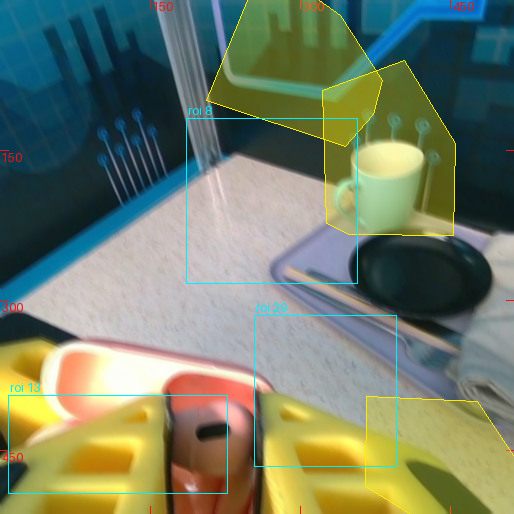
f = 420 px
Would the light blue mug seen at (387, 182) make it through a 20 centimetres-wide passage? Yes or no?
Yes
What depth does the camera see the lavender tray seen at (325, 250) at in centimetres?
56.6 centimetres or so.
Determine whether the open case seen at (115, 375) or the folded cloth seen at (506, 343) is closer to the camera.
Looks like the open case.
